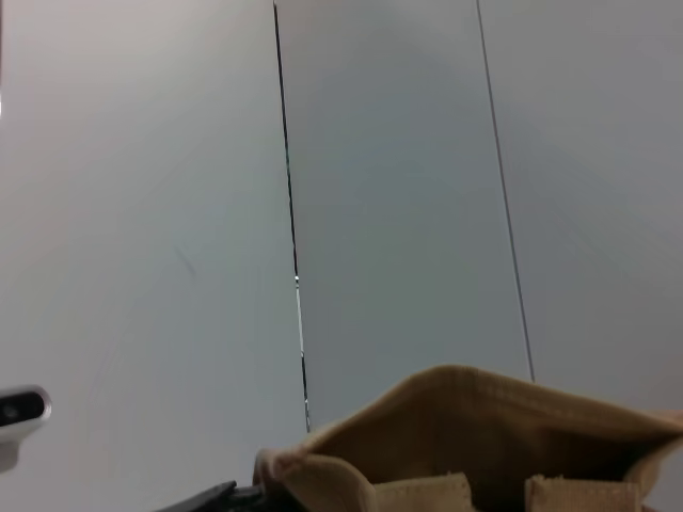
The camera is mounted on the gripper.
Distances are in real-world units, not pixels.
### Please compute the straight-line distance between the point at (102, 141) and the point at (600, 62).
about 62.8 cm

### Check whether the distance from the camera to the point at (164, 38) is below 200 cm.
yep

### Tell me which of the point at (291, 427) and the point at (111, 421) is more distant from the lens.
the point at (291, 427)

